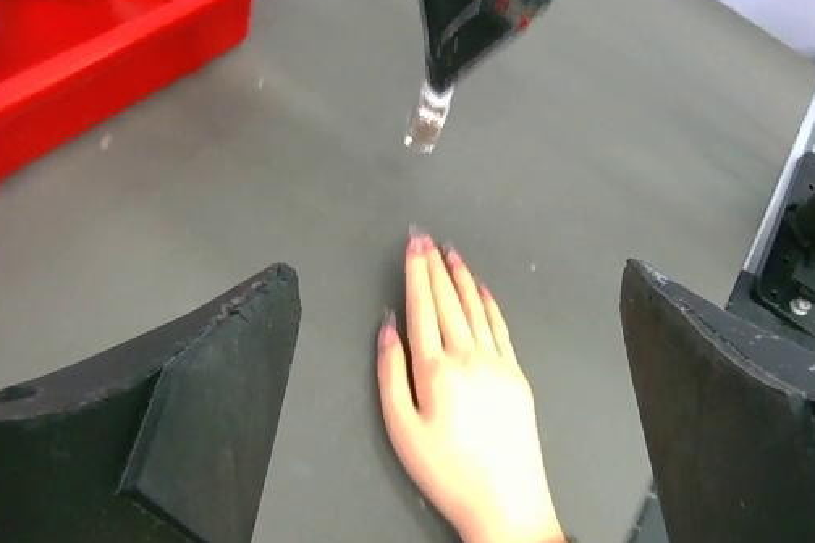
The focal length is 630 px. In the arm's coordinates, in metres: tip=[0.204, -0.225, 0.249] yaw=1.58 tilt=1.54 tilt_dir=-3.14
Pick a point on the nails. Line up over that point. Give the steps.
Nails: at (421, 241)
Going straight down, the gripper lands at: (352, 500)
Error right in the picture: about 0.025 m
Error up in the picture: about 0.155 m
Picture right, in the arm's axes = (cos(yaw), sin(yaw)) = (cos(1.58), sin(1.58)) = (-0.009, 1.000)
Picture up, in the arm's axes = (-sin(yaw), cos(yaw)) = (-1.000, -0.009)
Move = error right * picture right + error up * picture up = 0.025 * (-0.009, 1.000) + 0.155 * (-1.000, -0.009) = (-0.155, 0.024) m
New position = tip + move = (0.204, -0.225) + (-0.155, 0.024) = (0.049, -0.201) m
Length of the move = sqrt((-0.155)^2 + 0.024^2) = 0.157 m
Lined up to begin with (within 0.02 m)? 0.157 >= 0.02, so no
